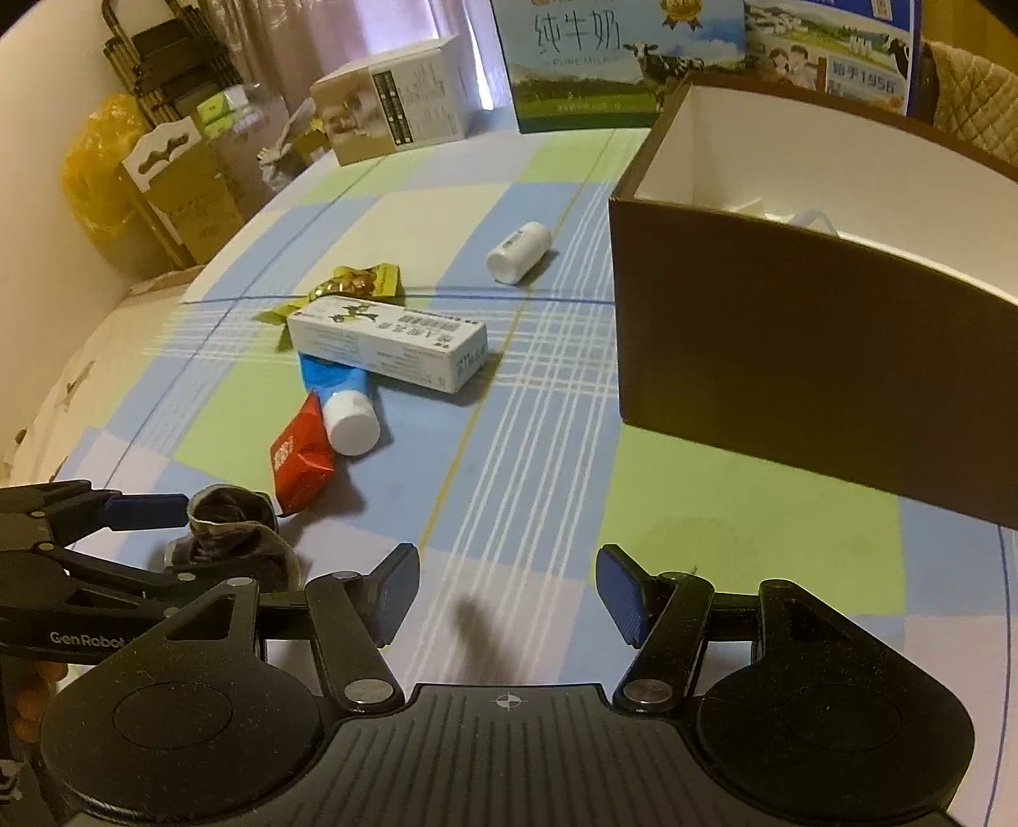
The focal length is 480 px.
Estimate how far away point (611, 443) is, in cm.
22.6
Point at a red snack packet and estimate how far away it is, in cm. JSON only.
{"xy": [302, 455], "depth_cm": 21.9}
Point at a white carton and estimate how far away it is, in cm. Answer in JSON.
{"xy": [425, 348], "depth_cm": 23.9}
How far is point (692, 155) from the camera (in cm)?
28.9
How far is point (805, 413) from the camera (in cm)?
16.8
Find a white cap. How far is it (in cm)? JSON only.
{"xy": [351, 423], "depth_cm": 23.3}
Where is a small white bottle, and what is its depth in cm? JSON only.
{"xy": [521, 250], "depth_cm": 29.8}
